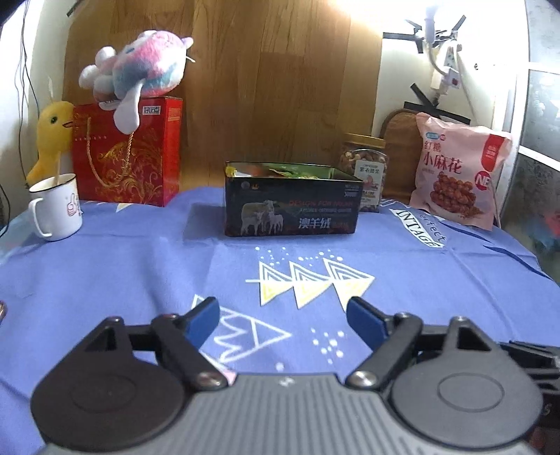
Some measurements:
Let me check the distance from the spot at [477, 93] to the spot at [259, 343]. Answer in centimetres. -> approx 80.1 centimetres
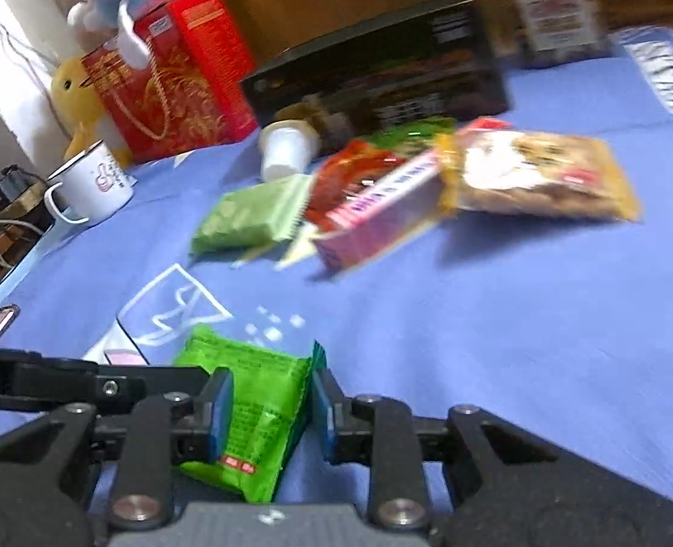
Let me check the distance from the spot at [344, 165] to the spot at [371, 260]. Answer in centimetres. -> approx 10.1 centimetres
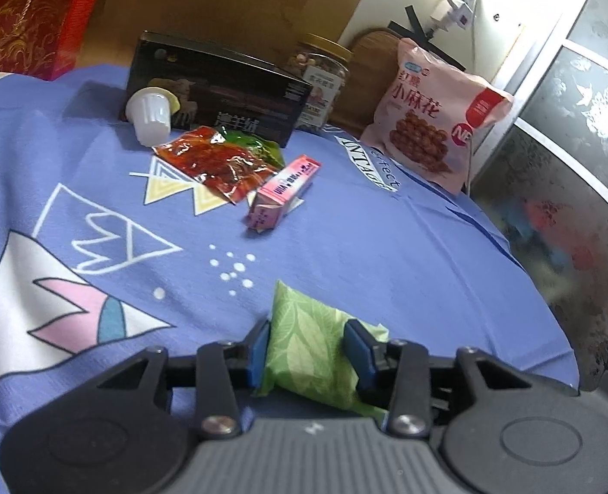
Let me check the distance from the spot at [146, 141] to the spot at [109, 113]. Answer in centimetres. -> approx 7.7 centimetres
